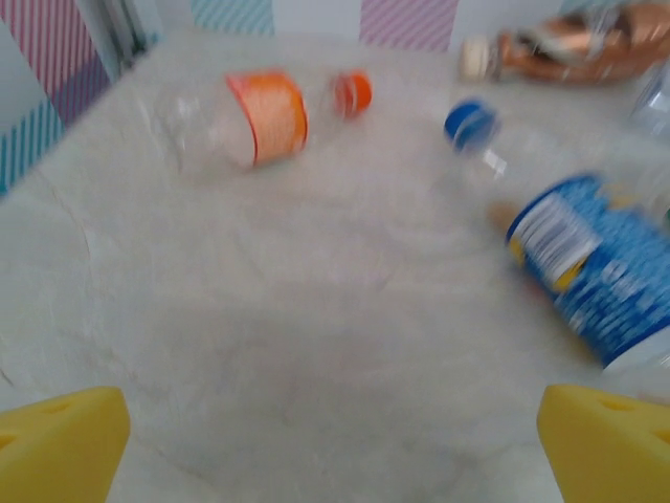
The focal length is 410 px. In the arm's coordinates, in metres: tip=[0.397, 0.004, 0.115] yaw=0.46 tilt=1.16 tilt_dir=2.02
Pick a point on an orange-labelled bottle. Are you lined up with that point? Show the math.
Orange-labelled bottle: pixel (262, 115)
Spot straight below the gripper: (326, 494)
Error right in the picture ~ -0.038 m
Error up in the picture ~ 0.193 m
Picture right, in the arm's axes = (cos(yaw), sin(yaw)) = (cos(0.46), sin(0.46)) = (0.896, 0.444)
Picture up, in the arm's axes = (-sin(yaw), cos(yaw)) = (-0.444, 0.896)
Move = error right * picture right + error up * picture up = -0.038 * (0.896, 0.444) + 0.193 * (-0.444, 0.896) = (-0.120, 0.156) m
Target = tip + move = (0.397, 0.004) + (-0.120, 0.156) = (0.277, 0.160) m
Length of the move = sqrt((-0.120)**2 + 0.156**2) = 0.197 m
Lined up (within 0.02 m)? 0.197 >= 0.02, so no
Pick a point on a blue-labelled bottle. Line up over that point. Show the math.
Blue-labelled bottle: pixel (586, 267)
Spot straight below the gripper: (326, 494)
Error right in the picture ~ 0.113 m
Error up in the picture ~ 0.076 m
Picture right, in the arm's axes = (cos(yaw), sin(yaw)) = (cos(0.46), sin(0.46)) = (0.896, 0.444)
Picture up, in the arm's axes = (-sin(yaw), cos(yaw)) = (-0.444, 0.896)
Move = error right * picture right + error up * picture up = 0.113 * (0.896, 0.444) + 0.076 * (-0.444, 0.896) = (0.068, 0.118) m
Target = tip + move = (0.397, 0.004) + (0.068, 0.118) = (0.465, 0.122) m
Length of the move = sqrt(0.068**2 + 0.118**2) = 0.136 m
Already lined up (within 0.02 m)? 0.136 >= 0.02, so no
